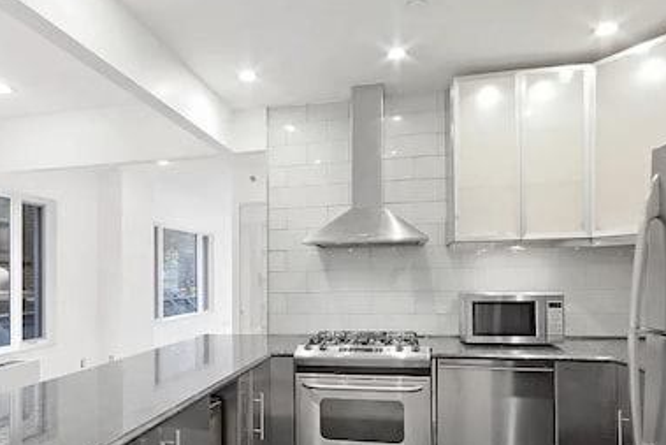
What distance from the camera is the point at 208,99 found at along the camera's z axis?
352 centimetres

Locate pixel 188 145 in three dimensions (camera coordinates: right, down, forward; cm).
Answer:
(-109, -57, 394)

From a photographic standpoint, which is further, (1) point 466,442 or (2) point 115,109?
(2) point 115,109

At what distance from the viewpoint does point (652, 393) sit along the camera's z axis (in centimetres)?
142

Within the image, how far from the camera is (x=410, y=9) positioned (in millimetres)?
2610

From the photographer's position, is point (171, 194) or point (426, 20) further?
point (171, 194)

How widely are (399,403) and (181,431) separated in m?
1.42

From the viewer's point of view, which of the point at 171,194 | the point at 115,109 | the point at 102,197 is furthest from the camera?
the point at 171,194

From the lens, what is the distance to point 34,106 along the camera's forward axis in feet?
13.3

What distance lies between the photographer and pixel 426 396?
2799mm

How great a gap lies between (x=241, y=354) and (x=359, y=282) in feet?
3.86

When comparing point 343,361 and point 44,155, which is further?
point 44,155

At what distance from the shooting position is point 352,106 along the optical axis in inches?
142

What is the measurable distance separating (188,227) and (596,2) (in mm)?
6290

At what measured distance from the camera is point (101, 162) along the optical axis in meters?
4.13

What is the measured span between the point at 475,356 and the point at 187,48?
2.33 meters

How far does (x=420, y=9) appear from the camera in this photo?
2614 millimetres

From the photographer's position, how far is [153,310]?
644cm

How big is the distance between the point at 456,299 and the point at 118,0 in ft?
8.61

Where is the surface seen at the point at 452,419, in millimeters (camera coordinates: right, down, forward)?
(658, 1092, 2780)

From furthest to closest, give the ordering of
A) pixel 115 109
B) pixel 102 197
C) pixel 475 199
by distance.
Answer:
1. pixel 102 197
2. pixel 115 109
3. pixel 475 199

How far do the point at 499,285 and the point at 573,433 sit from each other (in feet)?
3.55

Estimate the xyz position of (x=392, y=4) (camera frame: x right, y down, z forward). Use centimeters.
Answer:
(28, -102, 256)
